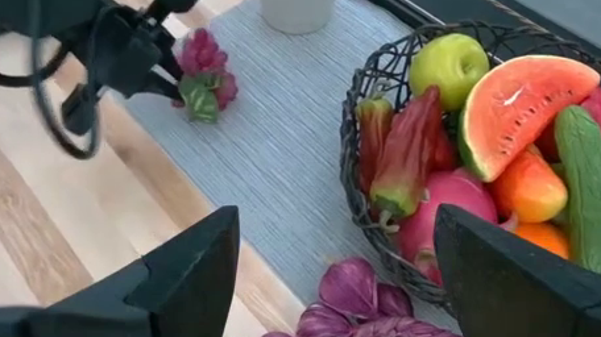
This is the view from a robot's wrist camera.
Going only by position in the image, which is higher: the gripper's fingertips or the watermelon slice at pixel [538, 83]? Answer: In the image, the watermelon slice at pixel [538, 83] appears higher than the gripper's fingertips.
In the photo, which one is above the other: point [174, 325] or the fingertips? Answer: The fingertips appear above point [174, 325] in the photo.
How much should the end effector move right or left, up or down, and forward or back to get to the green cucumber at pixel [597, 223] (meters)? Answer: To get to the green cucumber at pixel [597, 223]: 0.216 metres right, 0.108 metres down and 0.184 metres forward.
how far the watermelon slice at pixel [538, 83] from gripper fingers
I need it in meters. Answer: 0.338 metres away.
